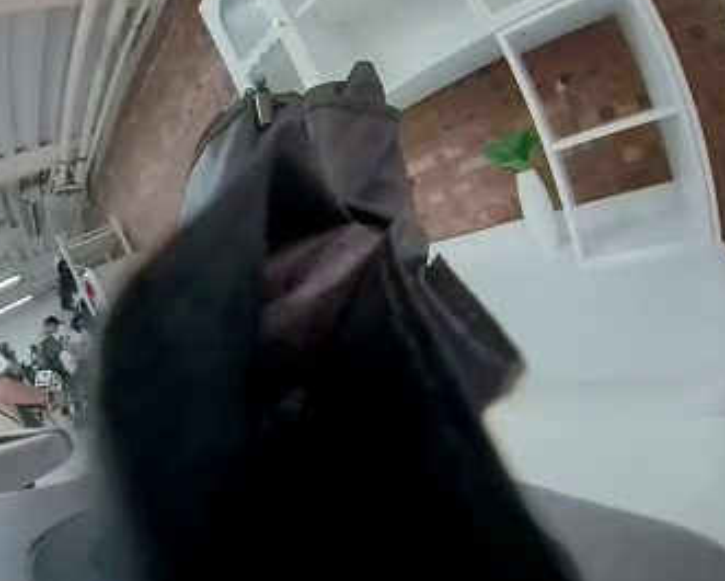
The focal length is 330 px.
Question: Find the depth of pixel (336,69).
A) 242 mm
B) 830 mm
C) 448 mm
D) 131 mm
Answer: B

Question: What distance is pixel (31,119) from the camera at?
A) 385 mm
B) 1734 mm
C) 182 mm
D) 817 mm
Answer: B

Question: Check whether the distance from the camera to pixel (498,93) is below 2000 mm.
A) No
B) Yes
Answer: B

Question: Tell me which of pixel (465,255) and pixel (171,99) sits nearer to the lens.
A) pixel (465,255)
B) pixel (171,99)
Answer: A

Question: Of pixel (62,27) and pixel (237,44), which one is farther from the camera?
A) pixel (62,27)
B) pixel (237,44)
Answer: A

